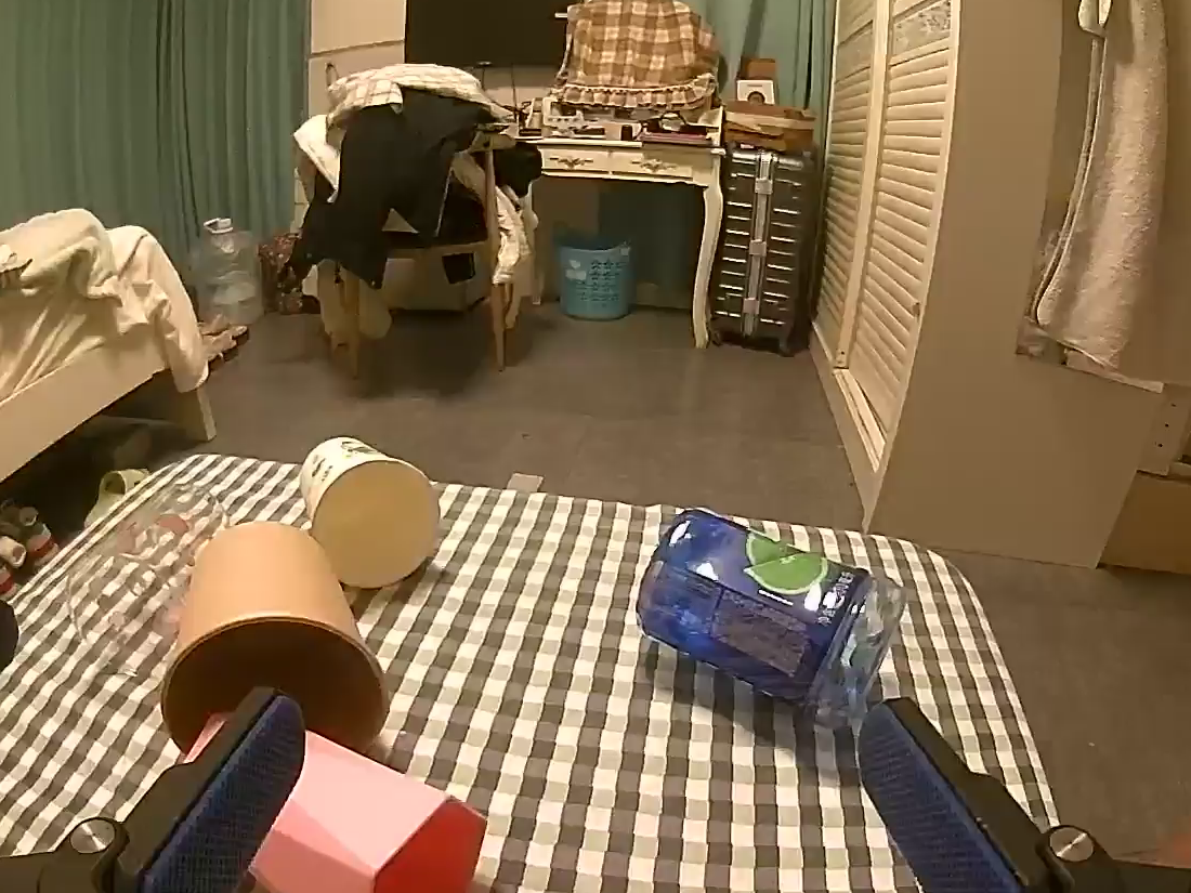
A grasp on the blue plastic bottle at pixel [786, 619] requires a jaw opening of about 61 millimeters.
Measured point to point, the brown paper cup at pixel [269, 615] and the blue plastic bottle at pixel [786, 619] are 196 millimeters apart.
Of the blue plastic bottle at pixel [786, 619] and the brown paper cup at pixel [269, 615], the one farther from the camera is the blue plastic bottle.
